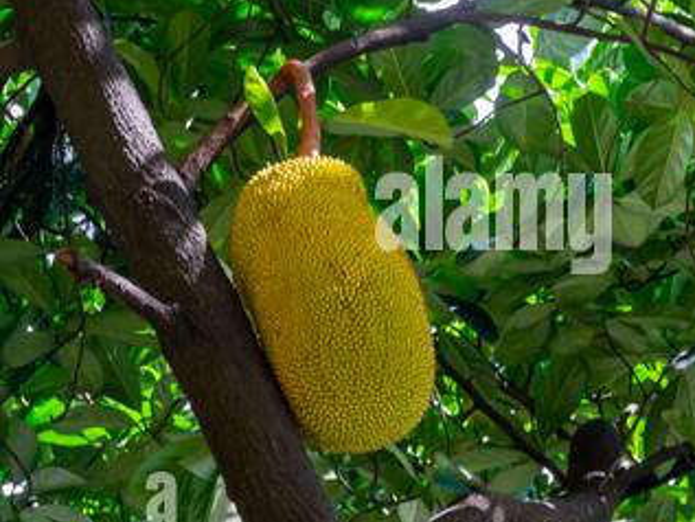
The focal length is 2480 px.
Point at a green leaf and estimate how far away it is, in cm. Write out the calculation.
Pixel: (395, 121)
Opposite edges: (334, 117), (448, 126)
Apparent span = √((448 - 334)² + (126 - 117)²) = 114 px
True span ≈ 14.6 cm
Depth = focal length × true span / apparent span = 2480 × 14.6 / 114 = 317.6 cm
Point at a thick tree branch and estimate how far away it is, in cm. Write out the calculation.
Pixel: (382, 42)
Opposite edges: (180, 169), (658, 16)
Apparent span = √((658 - 180)² + (169 - 16)²) = 502 px
True span ≈ 65.5 cm
Depth = focal length × true span / apparent span = 2480 × 65.5 / 502 = 323.6 cm
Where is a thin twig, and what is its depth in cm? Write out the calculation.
Pixel: (498, 420)
Opposite edges: (437, 356), (562, 479)
Apparent span = √((562 - 437)² + (479 - 356)²) = 175 px
True span ≈ 27.2 cm
Depth = focal length × true span / apparent span = 2480 × 27.2 / 175 = 385.5 cm
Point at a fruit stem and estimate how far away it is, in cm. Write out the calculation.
Pixel: (305, 106)
Opposite edges: (294, 60), (316, 154)
Apparent span = √((316 - 294)² + (154 - 60)²) = 97 px
True span ≈ 12.3 cm
Depth = focal length × true span / apparent span = 2480 × 12.3 / 97 = 314.5 cm
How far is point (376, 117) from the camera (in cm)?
315.9
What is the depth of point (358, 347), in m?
2.918
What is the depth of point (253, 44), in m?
3.777
